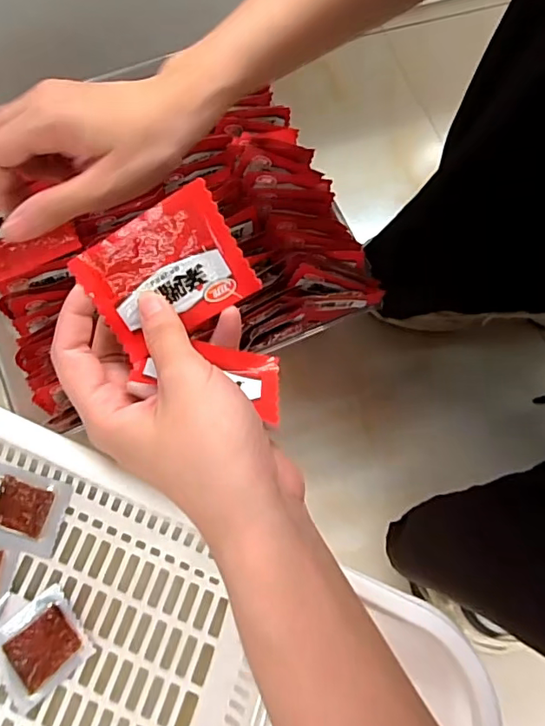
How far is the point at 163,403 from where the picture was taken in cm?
19.8

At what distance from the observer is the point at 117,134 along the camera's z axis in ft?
0.78

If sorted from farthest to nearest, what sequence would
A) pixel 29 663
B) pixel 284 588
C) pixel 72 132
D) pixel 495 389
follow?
pixel 495 389, pixel 29 663, pixel 72 132, pixel 284 588

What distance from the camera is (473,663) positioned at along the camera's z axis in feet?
0.80

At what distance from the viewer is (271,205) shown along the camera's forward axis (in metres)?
0.41

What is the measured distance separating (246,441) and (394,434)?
13.35 inches

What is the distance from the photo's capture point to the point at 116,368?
9.89 inches

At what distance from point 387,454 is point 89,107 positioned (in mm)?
393

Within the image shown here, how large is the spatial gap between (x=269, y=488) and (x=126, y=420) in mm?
63

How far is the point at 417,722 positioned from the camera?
212mm

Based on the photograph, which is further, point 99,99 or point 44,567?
point 44,567

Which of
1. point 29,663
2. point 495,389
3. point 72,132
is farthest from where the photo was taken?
point 495,389

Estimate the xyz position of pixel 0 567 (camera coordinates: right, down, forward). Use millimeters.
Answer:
(-221, 162, 407)

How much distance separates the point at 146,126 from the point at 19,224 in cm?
8.4

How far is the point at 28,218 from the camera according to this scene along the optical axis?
0.778 feet

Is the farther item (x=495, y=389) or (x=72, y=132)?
(x=495, y=389)

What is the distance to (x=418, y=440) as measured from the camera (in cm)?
51.8

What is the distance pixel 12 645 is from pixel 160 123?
40.0 cm

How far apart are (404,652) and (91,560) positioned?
0.26 meters

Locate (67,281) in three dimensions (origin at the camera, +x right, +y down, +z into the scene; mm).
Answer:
(-156, -63, 361)

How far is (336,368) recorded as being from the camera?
512 mm

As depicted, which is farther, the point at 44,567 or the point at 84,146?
the point at 44,567

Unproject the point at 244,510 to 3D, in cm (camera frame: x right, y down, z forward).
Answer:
(-1.2, 5.1, 19.5)
